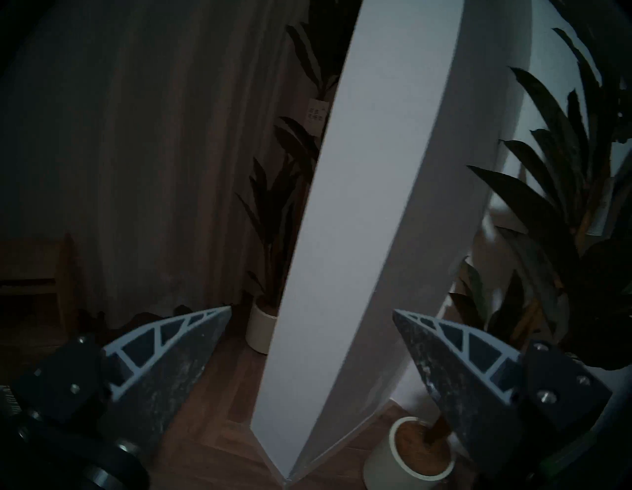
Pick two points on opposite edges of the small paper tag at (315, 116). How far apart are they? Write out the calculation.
Physical span ≈ 12.7 cm
Endpoints: (311, 134), (319, 100)
Span in the image = √((319 - 311)² + (134 - 100)²) = 35 px
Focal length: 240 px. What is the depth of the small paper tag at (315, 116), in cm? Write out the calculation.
Depth = focal length · physical span / span in the image = 240 · 12.7 / 35 = 87.1 cm
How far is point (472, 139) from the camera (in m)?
0.423
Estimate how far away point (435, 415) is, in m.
0.863
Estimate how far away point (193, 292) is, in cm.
113.3
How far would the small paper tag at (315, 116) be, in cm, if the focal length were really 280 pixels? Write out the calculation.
Depth = focal length · physical span / span in the image = 280 · 12.7 / 35 = 101.6 cm
